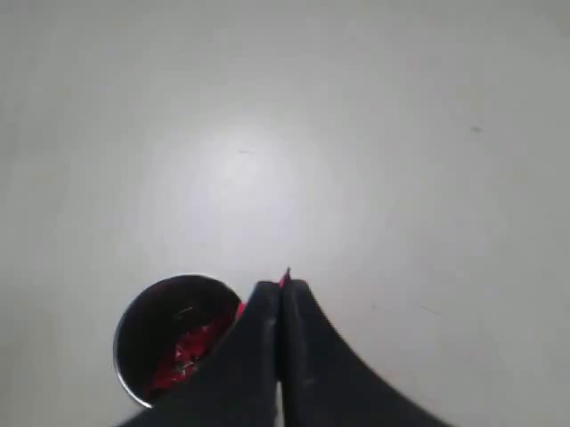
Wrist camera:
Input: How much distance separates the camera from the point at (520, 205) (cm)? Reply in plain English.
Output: Relative to the camera, the point at (520, 205) sits at a depth of 34cm.
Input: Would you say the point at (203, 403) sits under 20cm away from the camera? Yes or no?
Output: yes
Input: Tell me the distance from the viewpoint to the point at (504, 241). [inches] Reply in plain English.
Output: Along the camera's viewing axis, the point at (504, 241) is 13in out.
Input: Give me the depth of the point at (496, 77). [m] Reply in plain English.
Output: From the viewpoint of this photo, the point at (496, 77) is 0.43m away.
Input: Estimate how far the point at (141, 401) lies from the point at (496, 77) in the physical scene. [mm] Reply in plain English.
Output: distance from the point at (496, 77) to the point at (141, 401) is roughly 412mm
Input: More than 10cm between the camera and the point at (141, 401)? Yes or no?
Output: yes
